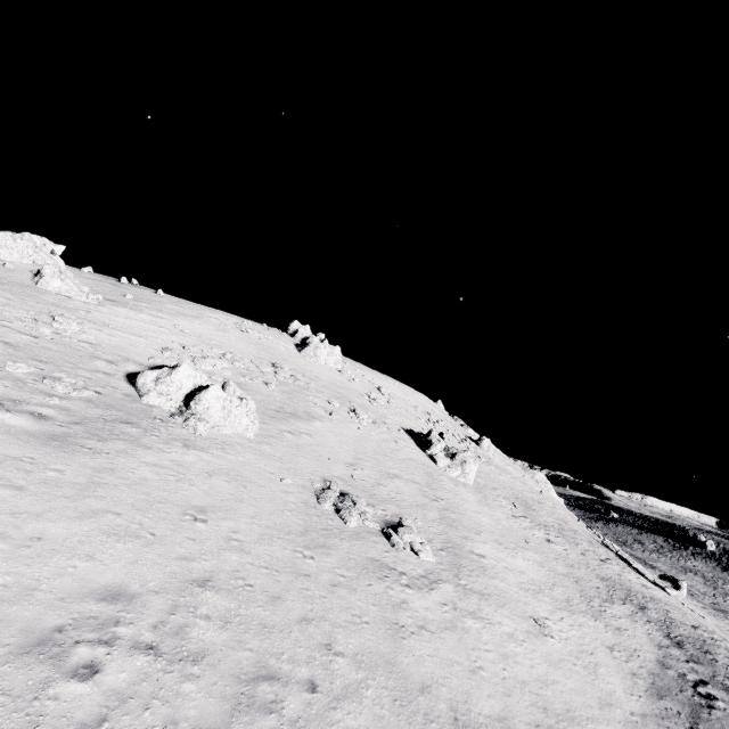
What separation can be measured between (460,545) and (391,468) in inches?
308

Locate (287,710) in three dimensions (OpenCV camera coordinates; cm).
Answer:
(-182, 819, 863)

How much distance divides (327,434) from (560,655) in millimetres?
18426

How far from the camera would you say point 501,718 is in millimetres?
11445

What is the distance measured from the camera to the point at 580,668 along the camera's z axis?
52.7ft

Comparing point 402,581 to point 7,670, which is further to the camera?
point 402,581

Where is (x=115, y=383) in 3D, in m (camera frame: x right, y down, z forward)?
(-14.00, 1.06, 20.50)

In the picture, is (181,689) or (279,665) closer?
(181,689)

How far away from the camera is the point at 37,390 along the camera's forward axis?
16.5m

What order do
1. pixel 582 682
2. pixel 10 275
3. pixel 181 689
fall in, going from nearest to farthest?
pixel 181 689, pixel 582 682, pixel 10 275

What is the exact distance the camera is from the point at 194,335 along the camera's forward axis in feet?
115

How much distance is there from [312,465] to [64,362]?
1496 centimetres

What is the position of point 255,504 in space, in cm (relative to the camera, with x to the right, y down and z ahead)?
(-479, 615, 1606)

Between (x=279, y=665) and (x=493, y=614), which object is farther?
(x=493, y=614)

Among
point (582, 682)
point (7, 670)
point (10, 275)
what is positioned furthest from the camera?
point (10, 275)

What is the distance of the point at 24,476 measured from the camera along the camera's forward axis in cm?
1165

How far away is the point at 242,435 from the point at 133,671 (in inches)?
551

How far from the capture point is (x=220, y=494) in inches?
609

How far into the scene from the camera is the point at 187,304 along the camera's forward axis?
4391cm

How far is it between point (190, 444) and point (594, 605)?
26.0m

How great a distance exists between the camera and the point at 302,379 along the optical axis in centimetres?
3806

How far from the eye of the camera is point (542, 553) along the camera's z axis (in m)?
27.9

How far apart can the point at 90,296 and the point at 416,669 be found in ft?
117
